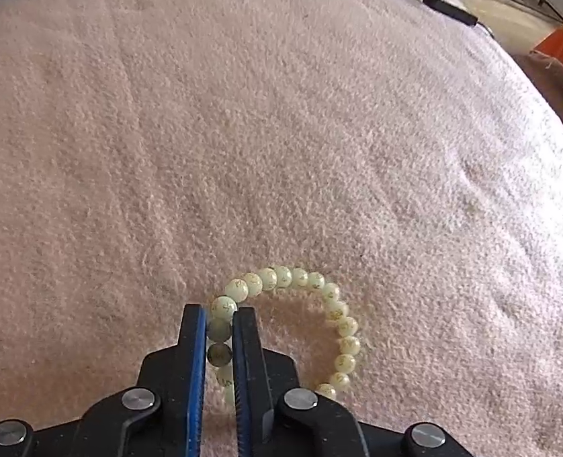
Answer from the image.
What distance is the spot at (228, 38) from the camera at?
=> approx. 23 cm
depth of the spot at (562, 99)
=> approx. 129 cm
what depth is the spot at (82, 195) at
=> approx. 15 cm
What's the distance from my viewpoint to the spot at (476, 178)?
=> approx. 24 cm
